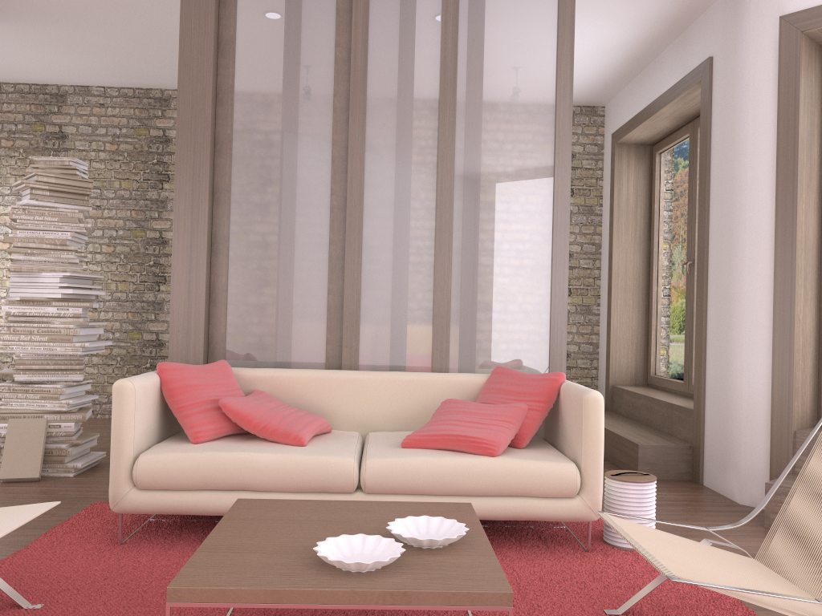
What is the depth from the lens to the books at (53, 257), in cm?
480.5
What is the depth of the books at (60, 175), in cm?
482.5
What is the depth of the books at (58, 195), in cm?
483.7
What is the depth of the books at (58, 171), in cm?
483.6
